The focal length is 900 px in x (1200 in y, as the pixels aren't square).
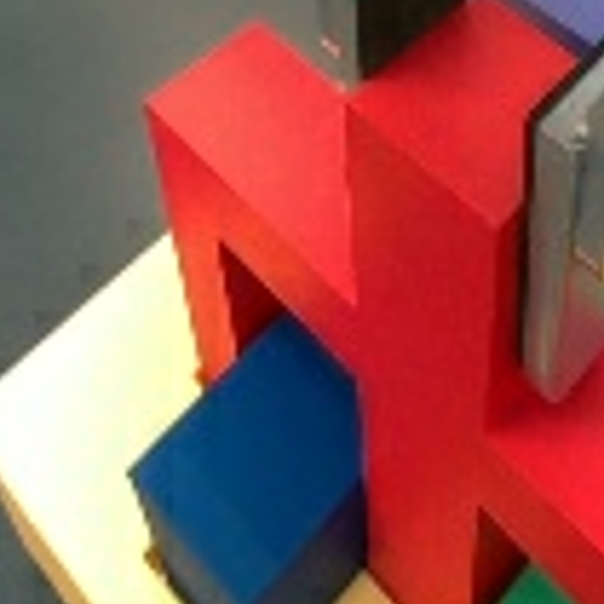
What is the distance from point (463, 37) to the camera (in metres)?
0.134

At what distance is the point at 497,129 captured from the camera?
0.400 ft

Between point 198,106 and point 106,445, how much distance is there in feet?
0.246

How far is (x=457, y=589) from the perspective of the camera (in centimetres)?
16.7

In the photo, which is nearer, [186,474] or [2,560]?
[186,474]

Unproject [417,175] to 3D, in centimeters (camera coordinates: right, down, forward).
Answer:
(1.6, -1.2, 12.1)

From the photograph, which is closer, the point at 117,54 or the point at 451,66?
the point at 451,66

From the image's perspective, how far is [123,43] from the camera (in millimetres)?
399

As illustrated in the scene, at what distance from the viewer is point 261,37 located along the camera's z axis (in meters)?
0.197

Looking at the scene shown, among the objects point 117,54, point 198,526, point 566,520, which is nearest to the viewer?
point 566,520

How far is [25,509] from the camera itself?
0.730 feet

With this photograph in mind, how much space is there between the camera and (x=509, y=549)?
0.549ft

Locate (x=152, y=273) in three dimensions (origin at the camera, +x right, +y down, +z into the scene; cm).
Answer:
(-4.0, -0.5, 25.7)

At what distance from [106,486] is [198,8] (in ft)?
0.736

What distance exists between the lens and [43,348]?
0.810 ft

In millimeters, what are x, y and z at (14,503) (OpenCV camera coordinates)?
(-71, 38, 234)

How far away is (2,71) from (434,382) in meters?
0.304

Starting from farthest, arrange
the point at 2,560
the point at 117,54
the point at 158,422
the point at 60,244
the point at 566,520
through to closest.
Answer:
the point at 117,54 > the point at 60,244 > the point at 2,560 > the point at 158,422 > the point at 566,520

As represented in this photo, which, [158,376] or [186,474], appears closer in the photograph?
[186,474]

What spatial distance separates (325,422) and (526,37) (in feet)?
0.261

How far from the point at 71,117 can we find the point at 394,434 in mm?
254

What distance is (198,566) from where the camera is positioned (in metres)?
0.180

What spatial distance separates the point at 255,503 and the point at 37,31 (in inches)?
10.78
